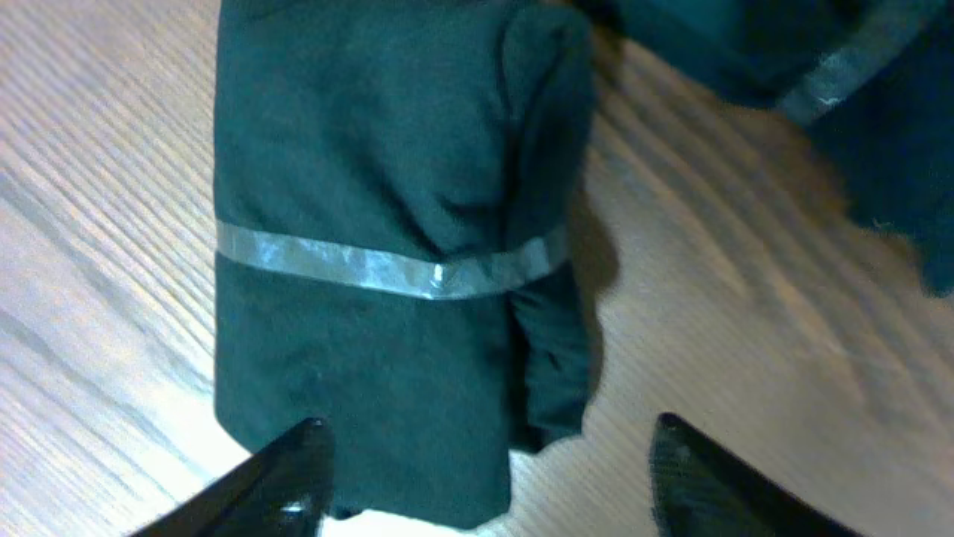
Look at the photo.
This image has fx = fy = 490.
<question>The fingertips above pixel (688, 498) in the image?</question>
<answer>yes</answer>
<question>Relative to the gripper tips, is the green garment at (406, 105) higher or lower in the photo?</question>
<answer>higher</answer>
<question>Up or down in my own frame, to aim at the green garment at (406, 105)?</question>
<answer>up</answer>
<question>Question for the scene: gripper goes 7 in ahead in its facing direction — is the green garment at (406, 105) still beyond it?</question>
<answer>no</answer>
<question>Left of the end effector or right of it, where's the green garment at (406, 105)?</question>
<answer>left</answer>
